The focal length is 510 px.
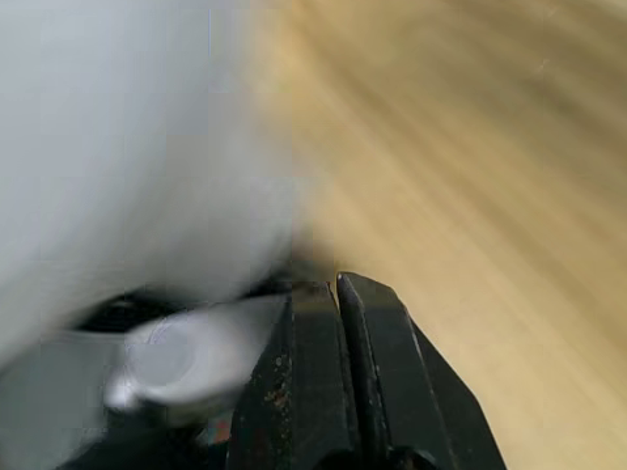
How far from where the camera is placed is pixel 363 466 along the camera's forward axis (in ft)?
0.201

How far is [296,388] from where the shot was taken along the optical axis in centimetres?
6.5

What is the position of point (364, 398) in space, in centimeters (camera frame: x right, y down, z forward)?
(0.7, 2.1, 6.6)

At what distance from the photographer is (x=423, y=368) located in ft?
0.226

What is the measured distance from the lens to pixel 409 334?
74 millimetres

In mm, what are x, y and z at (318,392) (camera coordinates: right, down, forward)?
(1, 20, 65)

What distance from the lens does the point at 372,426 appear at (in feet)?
0.206

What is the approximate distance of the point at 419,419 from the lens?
0.062 meters

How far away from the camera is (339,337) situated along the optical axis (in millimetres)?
74

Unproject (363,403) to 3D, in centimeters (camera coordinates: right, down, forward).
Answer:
(0.6, 2.2, 6.6)

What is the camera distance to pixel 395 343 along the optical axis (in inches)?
2.83

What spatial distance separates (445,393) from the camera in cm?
6.7
